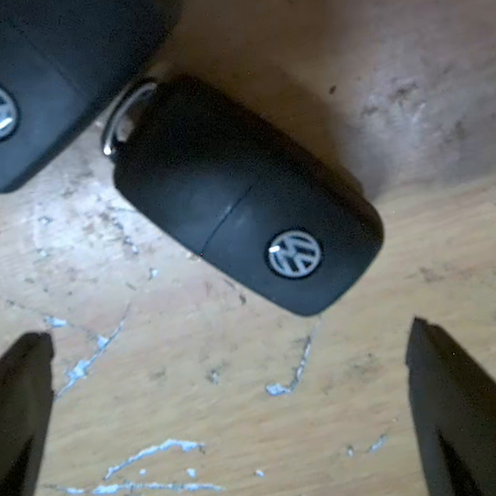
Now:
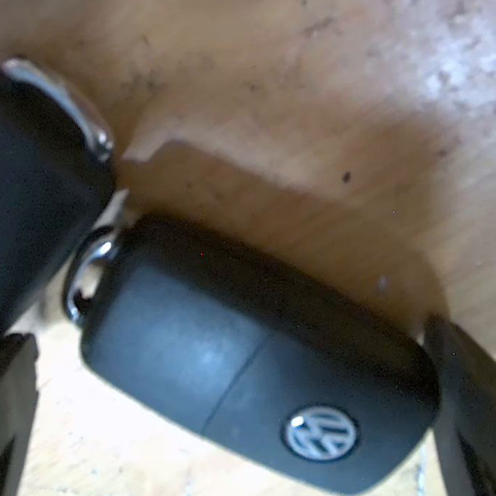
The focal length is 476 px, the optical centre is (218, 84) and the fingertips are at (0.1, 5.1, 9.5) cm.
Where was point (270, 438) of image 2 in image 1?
[256, 255]
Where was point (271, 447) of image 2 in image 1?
[255, 263]
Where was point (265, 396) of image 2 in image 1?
[257, 219]
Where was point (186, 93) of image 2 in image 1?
out of view
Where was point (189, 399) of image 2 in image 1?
[198, 218]
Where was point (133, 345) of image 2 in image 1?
[161, 170]
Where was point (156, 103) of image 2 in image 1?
out of view
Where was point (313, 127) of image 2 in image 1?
[321, 44]
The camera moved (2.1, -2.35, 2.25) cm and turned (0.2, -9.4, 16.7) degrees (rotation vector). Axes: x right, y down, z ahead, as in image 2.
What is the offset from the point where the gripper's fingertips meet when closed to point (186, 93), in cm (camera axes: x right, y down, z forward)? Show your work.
Same point in image 1: out of view, so can't triangulate
Depth ≈ 7.8 cm
Right of the camera = (x - centre x) · depth / focal length = (186 - 218) · 7.8 / 476 = -0.5 cm
Down from the camera = (y - centre y) · depth / focal length = (93 - 84) · 7.8 / 476 = 0.1 cm
From the fingertips = (right, down, depth) - fingertips = (-0.5, 0.1, 7.8) - (0.1, 5.1, 9.5) = (-0.6, -5.0, -1.7) cm
If I closed now, would that point be between the fingertips? no
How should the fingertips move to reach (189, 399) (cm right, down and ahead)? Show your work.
Same point in image 1: (198, 218)
Lens distortion: small
With the camera's turn undone = (198, 218) rotated by (-0.2, 9.4, -16.7) degrees = (316, 210)
Shift in y = 210 - 399 = -189 px
Pixels from centre = 210 - 84 = 126 px
Depth = (focal length · move down - pixels from centre · move ahead) / shift = (476 · (-2.35) - 126 · 2.25) / (-189) = (-1118.6 - 283.5) / (-189) = -1402.1 / (-189) = 7.4 cm
Right of the camera ≈ -0.5 cm
Down from the camera ≈ 4.6 cm
From the fingertips = (right, down, depth) - fingertips = (-0.5, 4.6, 7.4) - (0.1, 5.1, 9.5) = (-0.6, -0.5, -2.1) cm
If I closed now, would that point be between the fingertips? maybe
